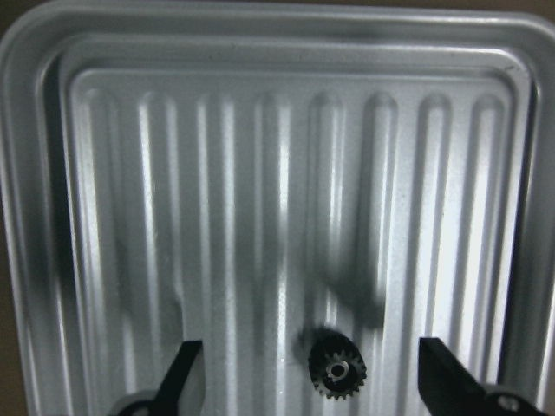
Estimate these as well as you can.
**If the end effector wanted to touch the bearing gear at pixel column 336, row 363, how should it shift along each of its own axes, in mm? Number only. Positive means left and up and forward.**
-10, -3, -4

